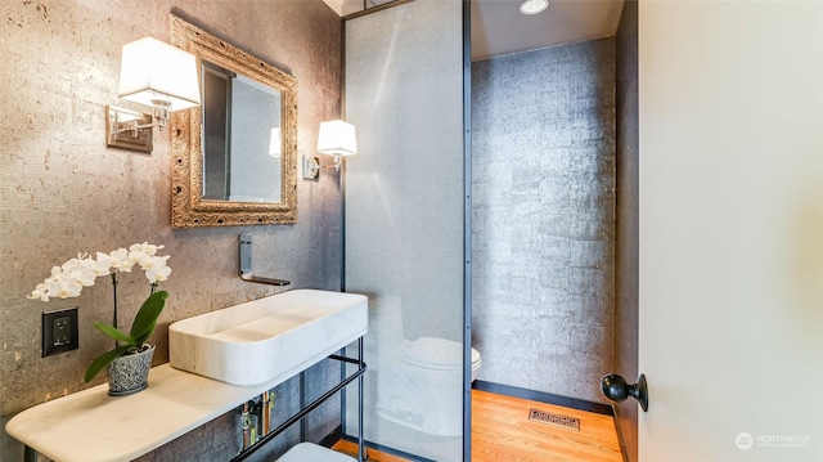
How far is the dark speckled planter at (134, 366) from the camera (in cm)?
96.3
